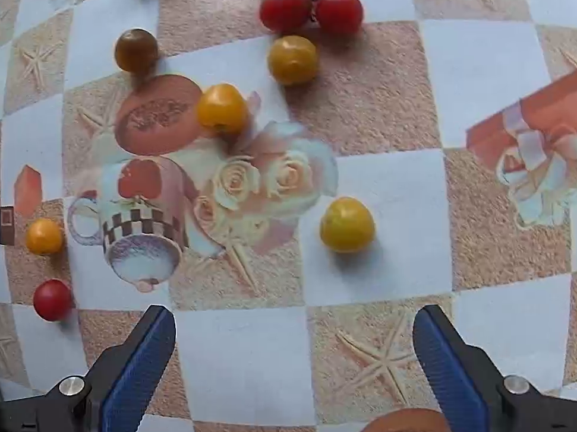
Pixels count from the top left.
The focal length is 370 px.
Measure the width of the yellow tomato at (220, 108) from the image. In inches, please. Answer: Looks like 0.9 in.
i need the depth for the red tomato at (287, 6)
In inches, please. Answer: It's roughly 5.5 in from the lens.
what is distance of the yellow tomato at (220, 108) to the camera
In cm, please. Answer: I'd say 14.6 cm.
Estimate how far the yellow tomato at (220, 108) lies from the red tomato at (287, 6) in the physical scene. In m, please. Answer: About 0.054 m.
